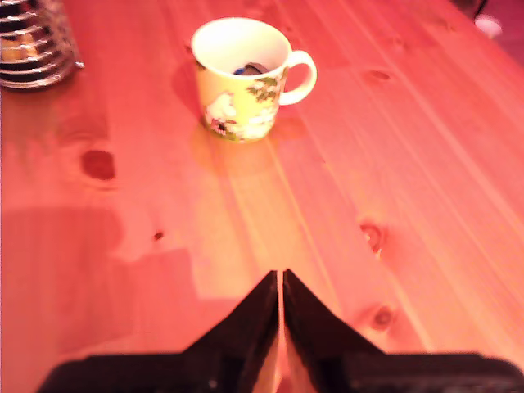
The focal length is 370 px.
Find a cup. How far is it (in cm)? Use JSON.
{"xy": [241, 104], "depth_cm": 30.3}
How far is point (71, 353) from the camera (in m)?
0.232
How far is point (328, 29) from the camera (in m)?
0.481
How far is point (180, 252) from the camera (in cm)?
27.9
